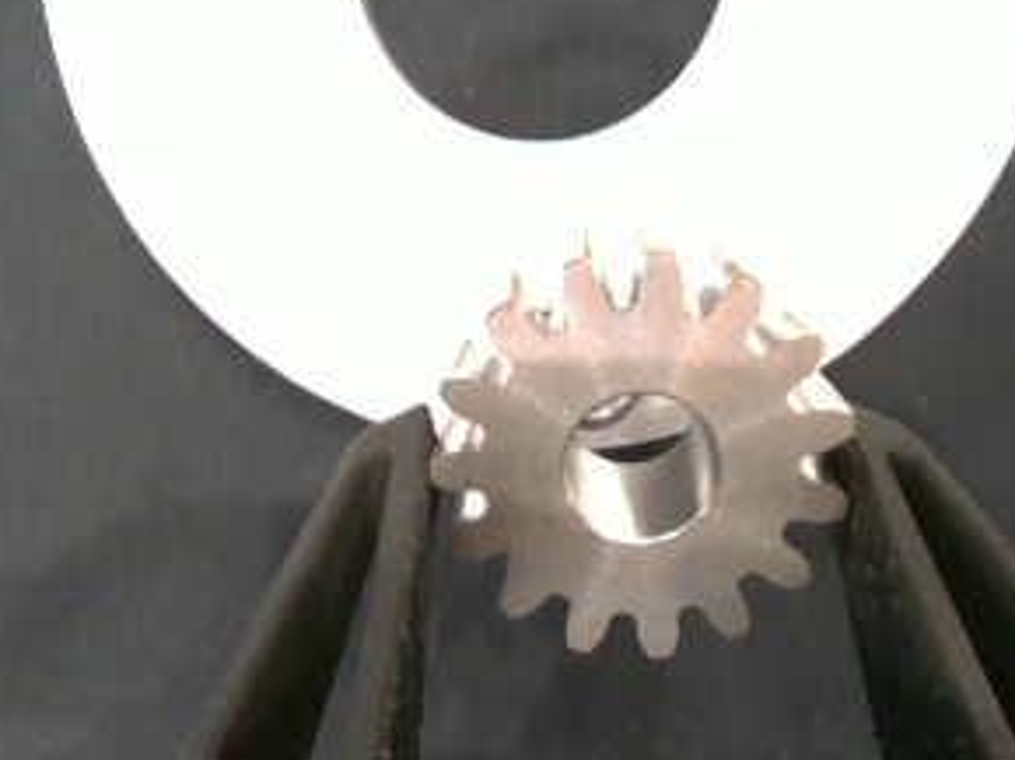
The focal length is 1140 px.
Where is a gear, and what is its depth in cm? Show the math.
Location: (659, 457)
Edge pixels: (442, 431), (818, 467)
Size in the image = √((818 − 442)² + (467 − 431)²) = 378 px
Actual size ≈ 3.7 cm
Distance = focal length × actual size / size in the image = 1140 × 3.7 / 378 = 11.2 cm
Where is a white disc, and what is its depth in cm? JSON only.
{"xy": [341, 215], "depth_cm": 15.9}
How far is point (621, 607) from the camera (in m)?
0.113
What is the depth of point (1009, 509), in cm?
17.0
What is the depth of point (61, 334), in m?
0.176
